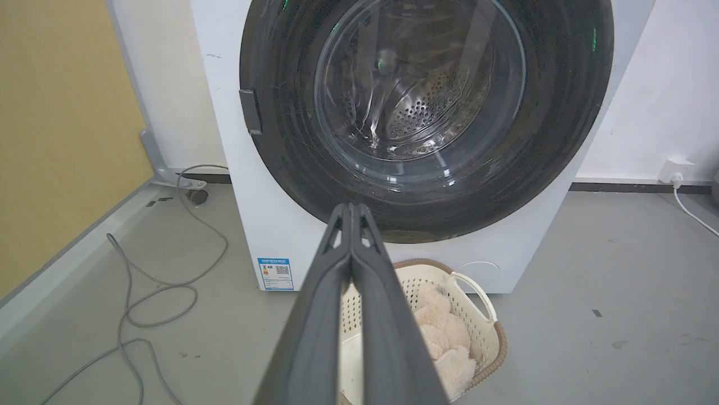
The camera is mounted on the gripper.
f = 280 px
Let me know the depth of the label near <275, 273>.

About 63.6cm

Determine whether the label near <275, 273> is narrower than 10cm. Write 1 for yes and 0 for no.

1

